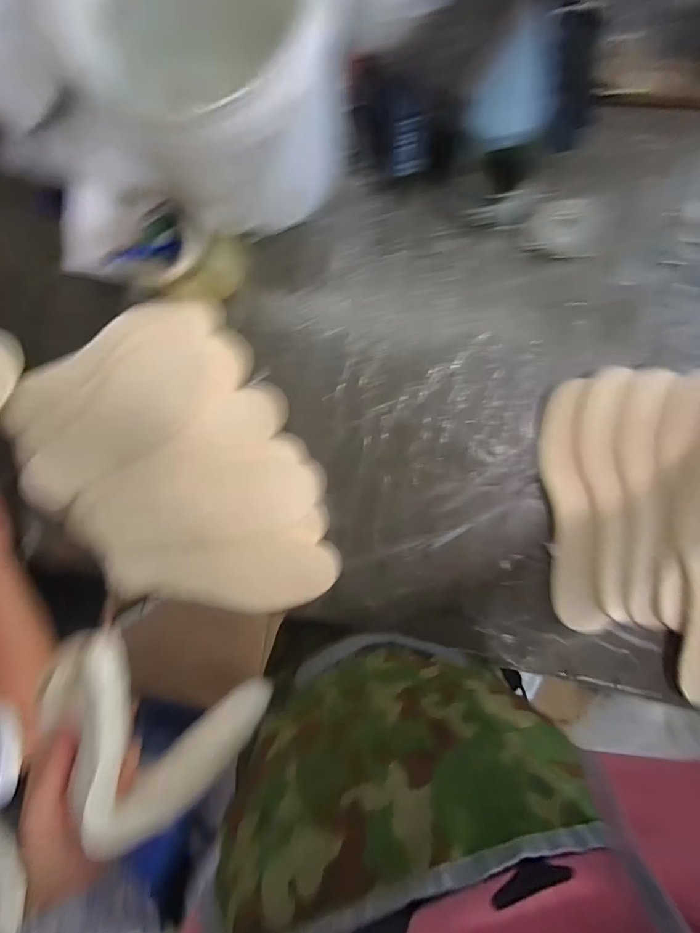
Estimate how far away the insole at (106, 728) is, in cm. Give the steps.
Edges: (39, 702), (269, 702)
Physical span ≈ 18.8 cm
Span in pixels = 269 − 39 = 230 px
Focal length ≈ 410 px
Distance = focal length × physical span ÷ span in pixels = 410 × 18.8 ÷ 230 = 33.5 cm
